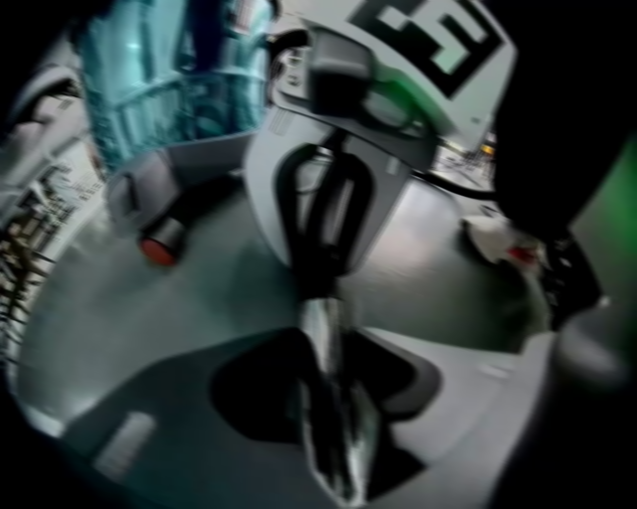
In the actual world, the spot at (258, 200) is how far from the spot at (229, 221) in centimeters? 12.0 centimetres
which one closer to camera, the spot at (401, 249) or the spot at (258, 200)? The spot at (258, 200)
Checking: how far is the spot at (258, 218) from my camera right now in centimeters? 9.0 centimetres
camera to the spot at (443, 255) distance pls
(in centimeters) 18.5 centimetres
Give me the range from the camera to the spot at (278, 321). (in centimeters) 11.0 centimetres
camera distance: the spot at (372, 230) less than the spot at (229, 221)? Yes
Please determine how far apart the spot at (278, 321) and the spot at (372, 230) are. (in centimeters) 9.9 centimetres
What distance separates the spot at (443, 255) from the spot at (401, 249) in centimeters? 7.6 centimetres
